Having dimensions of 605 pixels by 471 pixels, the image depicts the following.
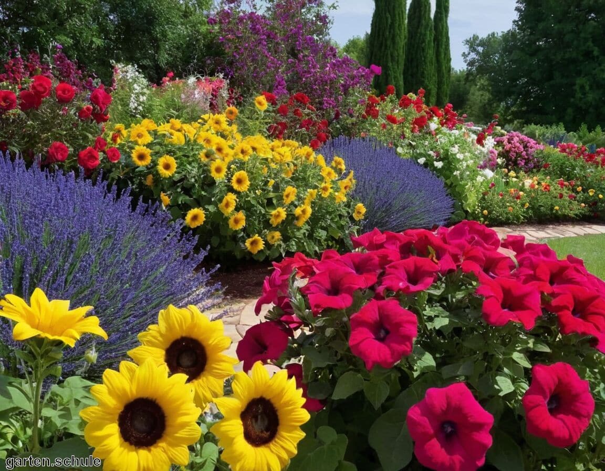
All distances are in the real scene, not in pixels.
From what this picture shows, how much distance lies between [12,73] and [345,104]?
14.6ft

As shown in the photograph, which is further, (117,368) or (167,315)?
(117,368)

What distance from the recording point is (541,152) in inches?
420

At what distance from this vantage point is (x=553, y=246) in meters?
5.63

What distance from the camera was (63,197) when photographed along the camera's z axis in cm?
240

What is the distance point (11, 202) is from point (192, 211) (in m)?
1.32

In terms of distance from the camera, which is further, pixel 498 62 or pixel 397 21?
pixel 498 62

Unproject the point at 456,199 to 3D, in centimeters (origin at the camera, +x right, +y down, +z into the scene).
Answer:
(185, -43, 644)

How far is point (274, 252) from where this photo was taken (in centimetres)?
382

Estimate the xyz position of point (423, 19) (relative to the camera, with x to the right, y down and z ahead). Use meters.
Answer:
(4.17, -7.45, 18.48)

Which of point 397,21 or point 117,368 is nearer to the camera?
point 117,368

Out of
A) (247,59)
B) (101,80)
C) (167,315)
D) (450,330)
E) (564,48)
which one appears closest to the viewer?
(167,315)

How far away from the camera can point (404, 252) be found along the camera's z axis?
159 cm

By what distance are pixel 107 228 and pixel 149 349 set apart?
1429mm

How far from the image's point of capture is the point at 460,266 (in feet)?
4.47

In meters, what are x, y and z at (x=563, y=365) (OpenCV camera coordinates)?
(0.58, 0.29, 1.19)

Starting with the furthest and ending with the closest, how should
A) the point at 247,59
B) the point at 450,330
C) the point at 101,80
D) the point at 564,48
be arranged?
the point at 564,48, the point at 101,80, the point at 247,59, the point at 450,330

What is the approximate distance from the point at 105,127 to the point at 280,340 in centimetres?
409

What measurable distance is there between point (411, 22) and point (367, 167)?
15.7 meters

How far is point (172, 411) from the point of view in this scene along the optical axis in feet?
2.89

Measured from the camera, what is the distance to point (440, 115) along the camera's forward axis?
7.97 metres

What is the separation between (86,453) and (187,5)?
18702 mm

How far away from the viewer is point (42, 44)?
13.3m
